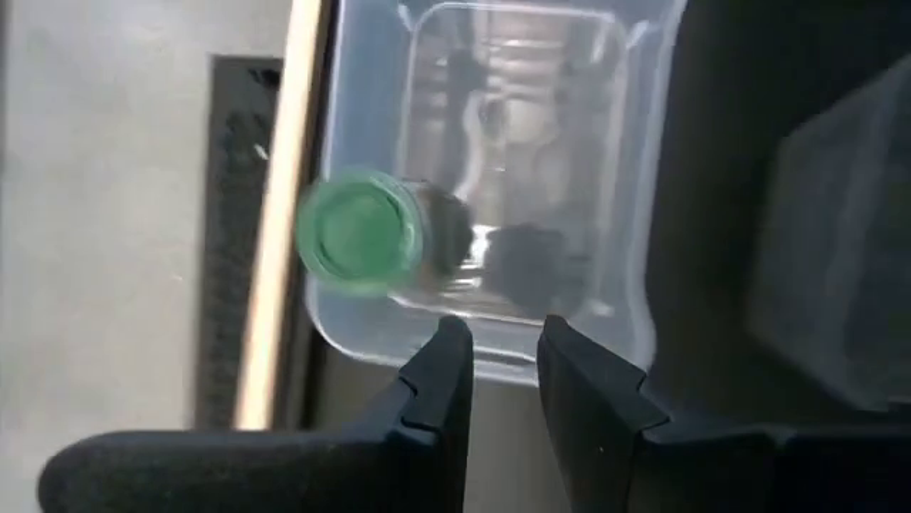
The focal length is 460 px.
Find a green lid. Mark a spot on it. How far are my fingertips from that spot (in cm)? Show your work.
Where the fingertips would meet: pixel (501, 342), depth ≈ 11.0 cm
Green lid: pixel (359, 214), depth ≈ 14.6 cm
Forward = object depth - fingertip depth = 14.6 - 11.0 = 3.6 cm
Right of the fingertips ≈ -4.2 cm
Down from the fingertips ≈ -3.4 cm
Straight-line distance = √(forward² + right² + down²) = √(3.6² + (-4.2)² + (-3.4)²) = 6.5 cm
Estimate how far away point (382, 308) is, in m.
0.241
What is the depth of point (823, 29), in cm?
22.9
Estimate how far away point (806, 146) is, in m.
0.225
